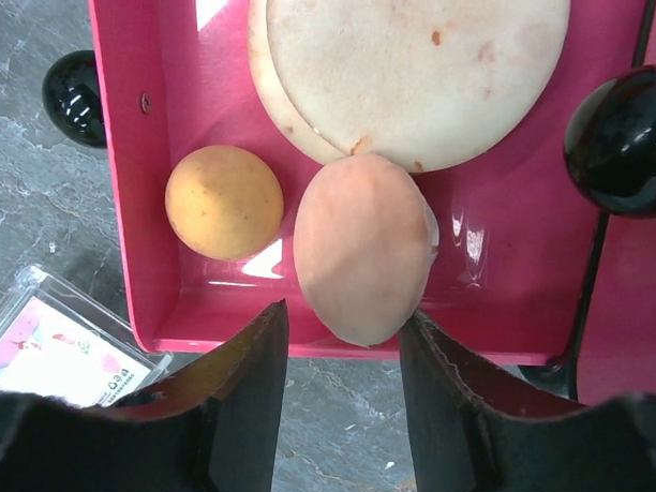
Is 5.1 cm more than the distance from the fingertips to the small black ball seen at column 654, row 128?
nope
